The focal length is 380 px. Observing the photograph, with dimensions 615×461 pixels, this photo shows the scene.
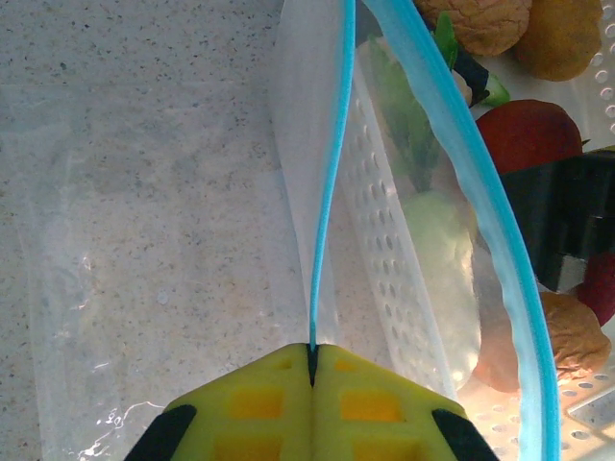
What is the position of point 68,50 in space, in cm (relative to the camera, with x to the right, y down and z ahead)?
(-14.5, -10.9, 22.5)

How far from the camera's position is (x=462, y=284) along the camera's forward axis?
22.1cm

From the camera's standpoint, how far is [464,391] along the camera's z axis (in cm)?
26.2

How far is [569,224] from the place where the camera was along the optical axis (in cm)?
16.3

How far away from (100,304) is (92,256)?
0.029 m

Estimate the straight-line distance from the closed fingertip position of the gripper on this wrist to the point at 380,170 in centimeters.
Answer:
11.9

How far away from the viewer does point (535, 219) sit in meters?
0.167

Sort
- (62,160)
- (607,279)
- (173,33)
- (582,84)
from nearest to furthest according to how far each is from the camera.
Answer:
(62,160)
(173,33)
(607,279)
(582,84)

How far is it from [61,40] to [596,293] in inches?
15.90

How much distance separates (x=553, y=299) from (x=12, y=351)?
0.332m

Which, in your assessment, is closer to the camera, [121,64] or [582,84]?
[121,64]

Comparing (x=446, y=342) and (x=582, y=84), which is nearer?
(x=446, y=342)

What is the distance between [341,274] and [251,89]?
13.9cm

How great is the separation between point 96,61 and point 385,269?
0.717 ft

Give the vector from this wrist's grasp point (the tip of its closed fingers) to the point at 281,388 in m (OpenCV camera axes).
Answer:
(-0.006, -0.004, -0.022)

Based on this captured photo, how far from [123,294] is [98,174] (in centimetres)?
7.4

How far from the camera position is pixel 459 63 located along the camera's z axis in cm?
25.9

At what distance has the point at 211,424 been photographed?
0.195 feet

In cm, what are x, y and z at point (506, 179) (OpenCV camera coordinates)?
(9.5, -2.4, 17.6)

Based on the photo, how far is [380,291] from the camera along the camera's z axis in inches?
9.52

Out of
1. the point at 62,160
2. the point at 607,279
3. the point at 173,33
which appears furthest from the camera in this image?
the point at 607,279

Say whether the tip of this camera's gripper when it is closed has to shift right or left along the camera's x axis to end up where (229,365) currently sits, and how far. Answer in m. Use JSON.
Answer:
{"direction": "left", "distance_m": 0.050}

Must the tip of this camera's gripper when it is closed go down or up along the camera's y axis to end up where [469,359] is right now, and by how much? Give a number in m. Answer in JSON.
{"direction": "down", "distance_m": 0.044}

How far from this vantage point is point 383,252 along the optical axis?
21.9 cm

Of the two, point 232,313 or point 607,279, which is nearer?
point 232,313

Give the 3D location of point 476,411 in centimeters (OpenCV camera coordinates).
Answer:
(11.8, 12.7, 25.9)

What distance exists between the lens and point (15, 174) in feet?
0.701
